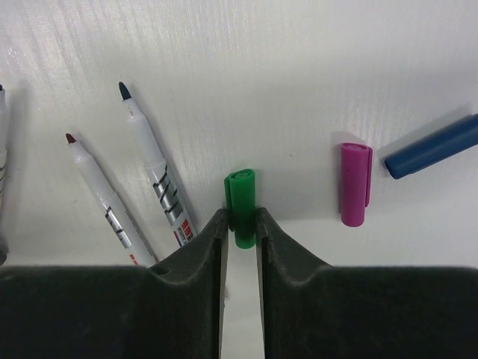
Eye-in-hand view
Query: If you cut the picture in two and binned the half with the magenta cap located at (355, 167), which half, left or right, did you bin? Answer in JSON.
Result: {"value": "right"}
Query: If this photo were mirrored by mistake, on which side of the dark blue cap located at (458, 136) would the magenta cap located at (355, 167) appear, right or left? Answer in JSON.
Result: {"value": "right"}
